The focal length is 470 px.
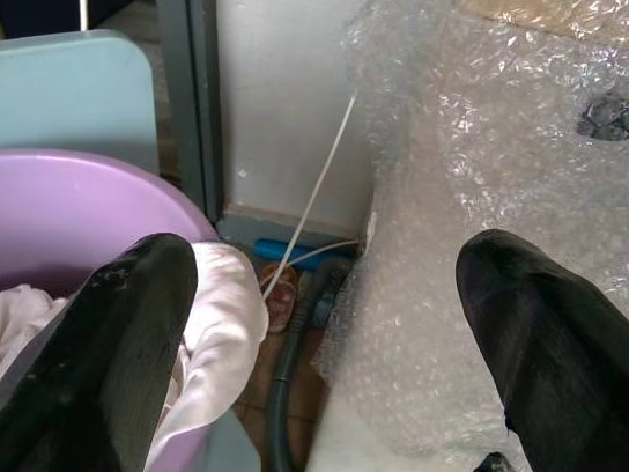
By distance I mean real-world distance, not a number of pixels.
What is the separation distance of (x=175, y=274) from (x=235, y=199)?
3.003ft

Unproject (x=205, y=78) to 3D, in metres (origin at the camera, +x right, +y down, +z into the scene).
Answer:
(-0.185, -0.267, 0.782)

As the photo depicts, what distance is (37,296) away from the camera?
36.3 cm

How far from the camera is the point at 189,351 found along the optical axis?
0.281 metres

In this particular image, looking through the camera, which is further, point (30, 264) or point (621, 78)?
point (30, 264)

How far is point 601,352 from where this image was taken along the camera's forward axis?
6.3 cm

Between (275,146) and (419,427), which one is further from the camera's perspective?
(275,146)

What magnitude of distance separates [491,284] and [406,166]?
16.0 centimetres

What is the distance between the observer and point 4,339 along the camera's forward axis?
1.105 ft

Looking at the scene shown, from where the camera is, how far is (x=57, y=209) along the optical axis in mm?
385

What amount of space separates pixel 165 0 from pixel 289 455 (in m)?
0.758

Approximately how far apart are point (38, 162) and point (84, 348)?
366mm

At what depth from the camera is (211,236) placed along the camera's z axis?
1.035 ft

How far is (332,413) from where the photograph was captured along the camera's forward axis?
48.7 centimetres

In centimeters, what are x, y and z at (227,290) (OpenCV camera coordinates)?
(-5.2, 3.3, 27.8)

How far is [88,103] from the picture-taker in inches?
16.30

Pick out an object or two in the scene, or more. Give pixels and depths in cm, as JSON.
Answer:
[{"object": "grey hose", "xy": [279, 418], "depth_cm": 82.2}]

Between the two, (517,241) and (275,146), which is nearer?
(517,241)
